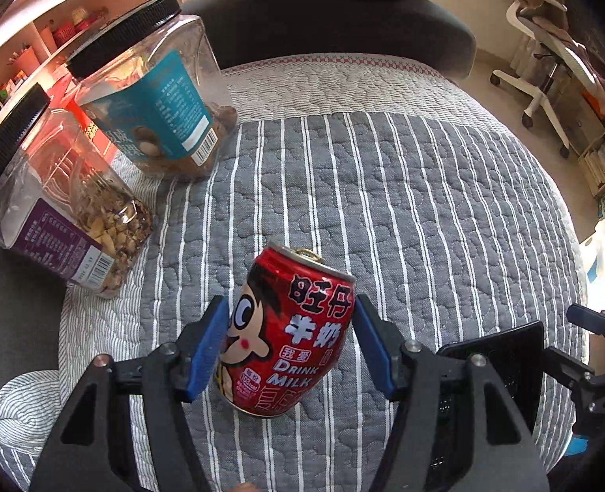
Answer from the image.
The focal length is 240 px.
Q1. Looking at this photo, what's the depth of pixel [336, 109] in meters? Answer in JSON.
A1. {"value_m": 0.218}

Q2. Estimate how far from the lens pixel [189, 47] is. Measure in meters. Answer in JSON.
A2. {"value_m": 0.133}

Q3. Looking at this photo, would you say pixel [287, 301] is nearer to the camera than pixel [426, 195]? Answer in JSON.
A3. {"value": true}

Q4. quick q: pixel [269, 378] under 0.2 m from the cam? Answer in JSON.
A4. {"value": true}

Q5. How far back from the lens is pixel [329, 439] in meters? Answer in JSON.
A5. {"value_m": 0.126}

Q6. From where this photo was taken, how far away is pixel [197, 312] in meters? Answer in JSON.
A6. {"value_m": 0.160}

Q7. What distance separates pixel [287, 301] from pixel [197, 312] in meters? Answer in JSON.
A7. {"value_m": 0.098}

